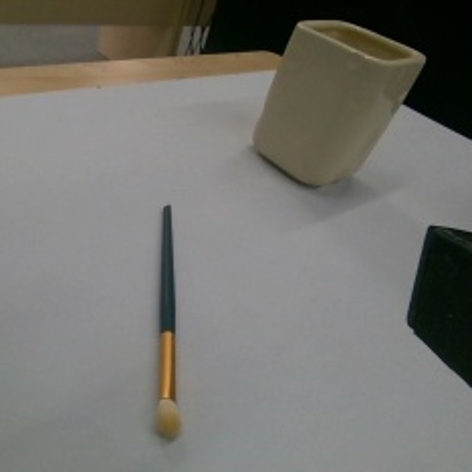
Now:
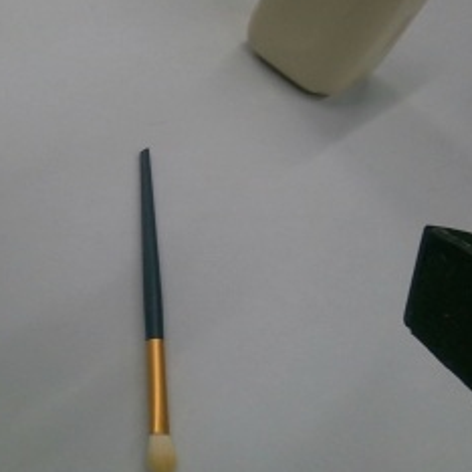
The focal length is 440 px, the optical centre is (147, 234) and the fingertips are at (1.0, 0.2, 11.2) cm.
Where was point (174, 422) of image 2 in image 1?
[180, 399]
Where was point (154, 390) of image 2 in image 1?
[165, 368]
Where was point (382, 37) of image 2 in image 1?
[357, 141]
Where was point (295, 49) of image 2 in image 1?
[290, 148]
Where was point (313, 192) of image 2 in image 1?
[306, 252]
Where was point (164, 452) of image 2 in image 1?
[170, 411]
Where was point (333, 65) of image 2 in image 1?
[321, 160]
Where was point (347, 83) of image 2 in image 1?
[333, 176]
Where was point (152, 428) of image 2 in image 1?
[161, 395]
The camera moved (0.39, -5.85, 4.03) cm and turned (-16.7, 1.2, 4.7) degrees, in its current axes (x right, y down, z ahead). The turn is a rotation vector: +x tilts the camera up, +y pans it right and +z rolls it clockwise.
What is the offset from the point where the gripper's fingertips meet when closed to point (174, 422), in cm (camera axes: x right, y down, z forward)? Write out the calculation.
Same point in image 1: (180, 399)
Lens distortion: small
Corrected for the turn = (180, 399) rotated by (16.7, -1.2, -4.7) degrees = (176, 261)
Shift in y = 261 - 422 = -161 px
Pixels from centre = 261 - 234 = 27 px
Depth = (focal length * move down - pixels from centre * move ahead) / shift = (440 * (-5.85) - 27 * 4.03) / (-161) = (-2574 - 108.81) / (-161) = -2682.81 / (-161) = 16.7 cm
Right of the camera = (x - centre x) * depth / focal length = (174 - 147) * 16.7 / 440 = 1.0 cm
Down from the camera = (y - centre y) * depth / focal length = (422 - 234) * 16.7 / 440 = 7.1 cm
From the fingertips = (right, down, depth) - fingertips = (1.0, 7.1, 16.7) - (1.0, 0.2, 11.2) = (0.0, 6.9, 5.5) cm
Between the fingers? no
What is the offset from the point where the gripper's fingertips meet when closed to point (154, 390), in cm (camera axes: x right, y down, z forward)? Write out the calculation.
Same point in image 1: (165, 368)
Lens distortion: small
Corrected for the turn = (165, 368) rotated by (16.7, -1.2, -4.7) degrees = (160, 234)
Shift in y = 234 - 390 = -156 px
Pixels from centre = 234 - 234 = 0 px
Depth = (focal length * move down - pixels from centre * move ahead) / shift = (440 * (-5.85) - 0 * 4.03) / (-156) = (-2574 - 0) / (-156) = -2574 / (-156) = 16.5 cm
Right of the camera = (x - centre x) * depth / focal length = (154 - 147) * 16.5 / 440 = 0.3 cm
Down from the camera = (y - centre y) * depth / focal length = (390 - 234) * 16.5 / 440 = 5.8 cm
From the fingertips = (right, down, depth) - fingertips = (0.3, 5.8, 16.5) - (1.0, 0.2, 11.2) = (-0.7, 5.6, 5.3) cm
Between the fingers? no
